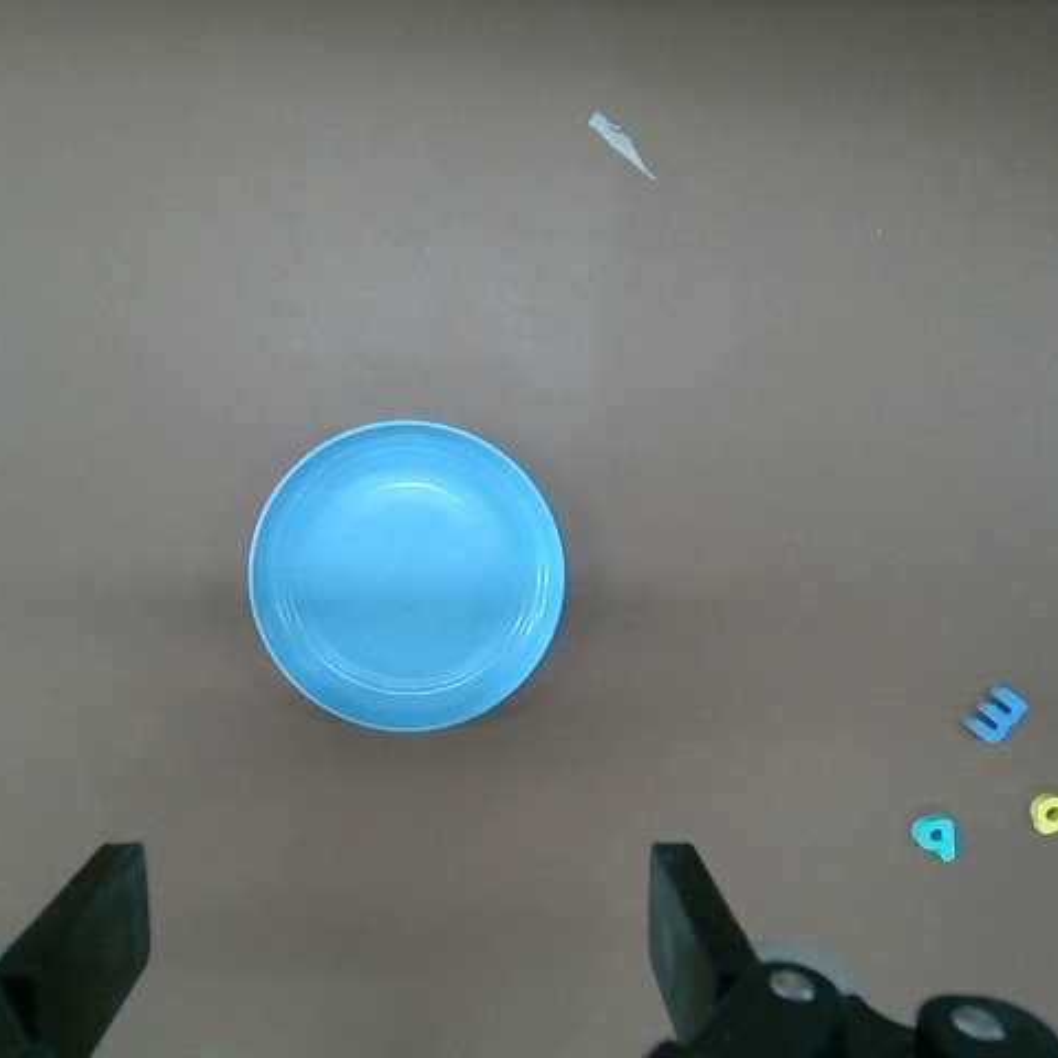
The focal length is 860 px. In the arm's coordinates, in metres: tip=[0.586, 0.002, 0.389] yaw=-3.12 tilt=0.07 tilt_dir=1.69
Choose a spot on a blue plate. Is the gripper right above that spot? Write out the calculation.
Blue plate: at (406, 571)
Where the gripper would land: (434, 543)
Gap right in the picture ≈ -0.018 m
Gap up in the picture ≈ -0.018 m
Picture right, in the arm's axes = (cos(yaw), sin(yaw)) = (cos(-3.12), sin(-3.12)) = (-1.000, -0.022)
Picture up, in the arm's axes = (-sin(yaw), cos(yaw)) = (0.022, -1.000)
Move = gap right × picture right + gap up × picture up = -0.018 × (-1.000, -0.022) + (-0.018) × (0.022, -1.000) = (0.018, 0.018) m
Target = tip + move = (0.586, 0.002) + (0.018, 0.018) = (0.604, 0.020) m
Length of the move = √(0.018² + 0.018²) = 0.025 m
Lined up (within 0.02 m)? 0.025 ≥ 0.02, so no
